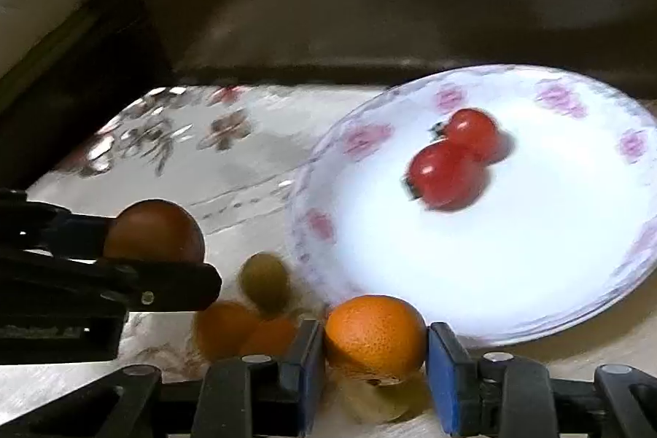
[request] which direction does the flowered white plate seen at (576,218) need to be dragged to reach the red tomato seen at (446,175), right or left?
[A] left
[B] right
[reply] A
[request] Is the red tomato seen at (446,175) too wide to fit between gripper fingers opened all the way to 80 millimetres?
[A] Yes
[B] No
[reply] B
